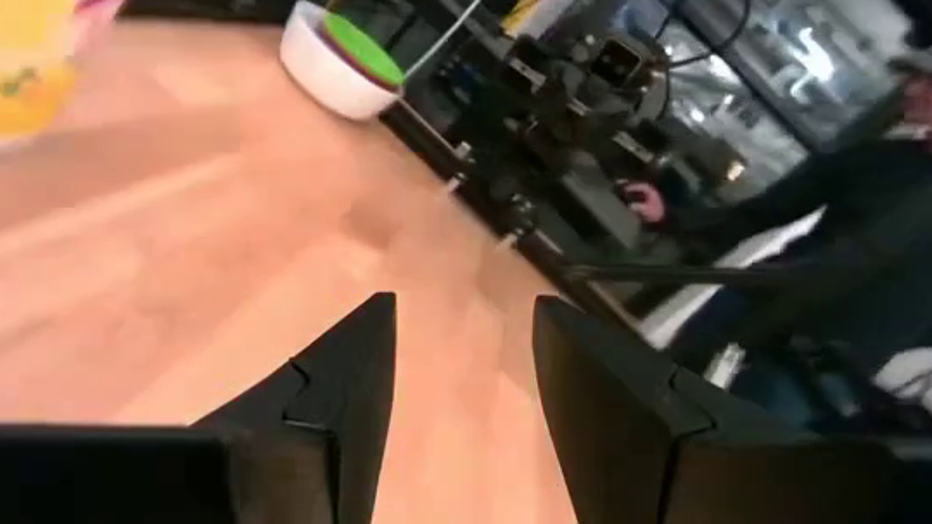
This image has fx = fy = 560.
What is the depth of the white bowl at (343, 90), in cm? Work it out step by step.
Actual span ≈ 15.0 cm
Opposite edges: (287, 21), (375, 117)
Span in the image = √((375 − 287)² + (117 − 21)²) = 130 px
Distance from the camera = focal length × actual span / span in the image = 560 × 15.0 / 130 = 64.6 cm
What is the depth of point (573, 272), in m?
0.813
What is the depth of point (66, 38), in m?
0.246
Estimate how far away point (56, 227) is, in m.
0.276
